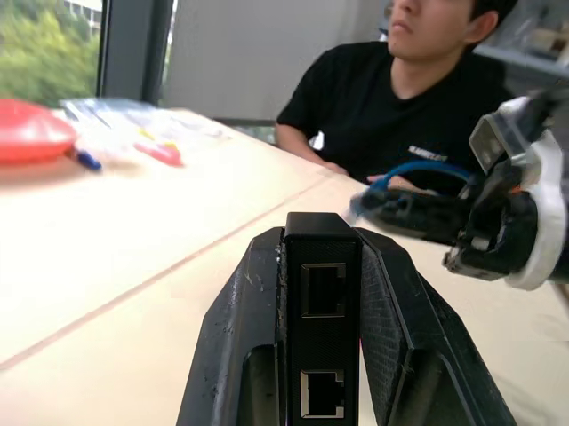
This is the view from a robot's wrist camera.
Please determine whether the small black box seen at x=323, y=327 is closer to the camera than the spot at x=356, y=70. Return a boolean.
True
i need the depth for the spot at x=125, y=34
Around 916 mm.
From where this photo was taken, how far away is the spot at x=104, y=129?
Around 457 mm.
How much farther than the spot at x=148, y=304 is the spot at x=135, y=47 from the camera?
Around 681 mm.
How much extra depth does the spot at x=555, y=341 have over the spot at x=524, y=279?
Around 155 mm.
